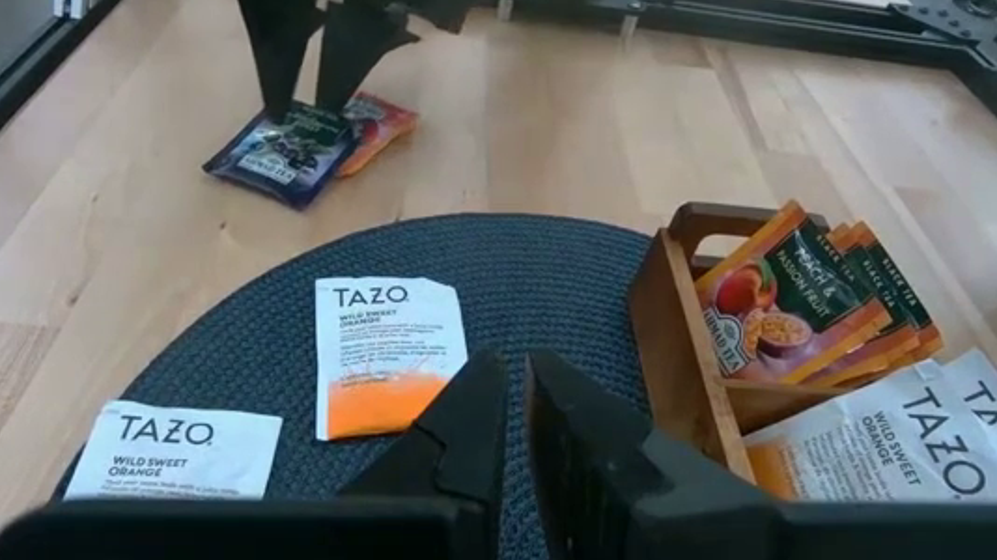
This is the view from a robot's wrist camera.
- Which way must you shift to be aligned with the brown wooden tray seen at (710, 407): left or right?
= right
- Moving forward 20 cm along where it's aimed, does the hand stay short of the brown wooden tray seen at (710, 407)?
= no
